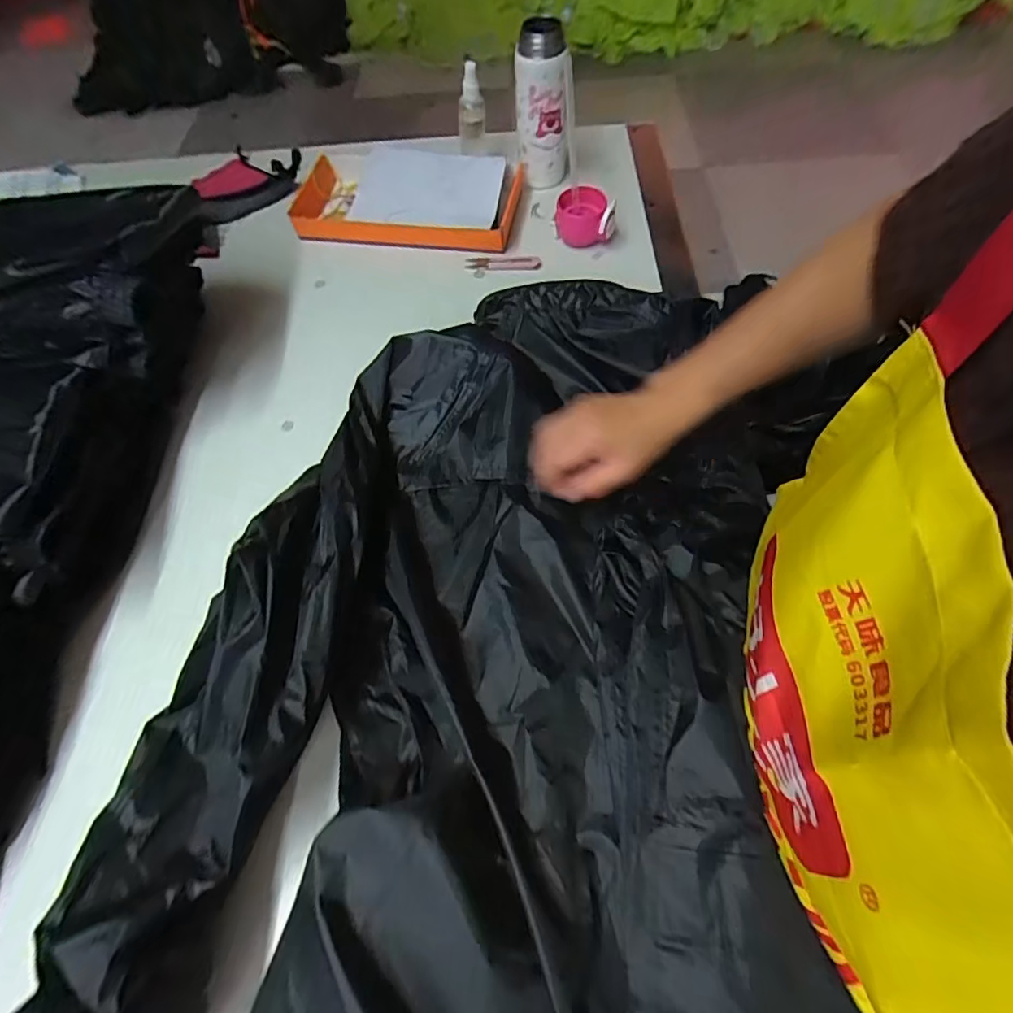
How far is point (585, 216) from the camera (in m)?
0.694
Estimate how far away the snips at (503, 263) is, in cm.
72.6
